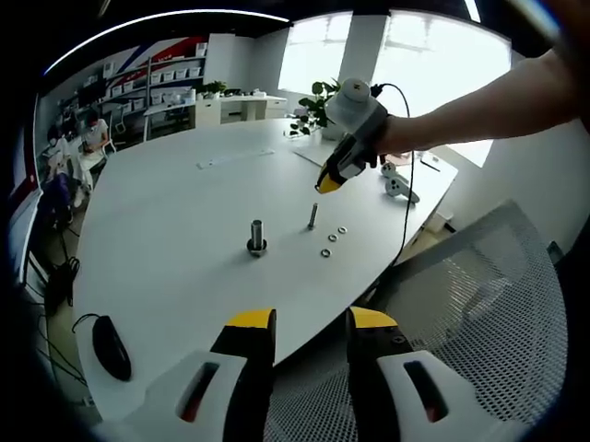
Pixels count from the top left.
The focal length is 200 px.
Would you say point (177, 133) lies more than 60 cm from where the camera is?

Yes.

Which is at less depth: point (419, 227) or point (270, 86)? Tell me briefly.

Going with point (419, 227).

Answer this for the image: point (352, 98) closer to the camera than point (237, 284)?

Yes.

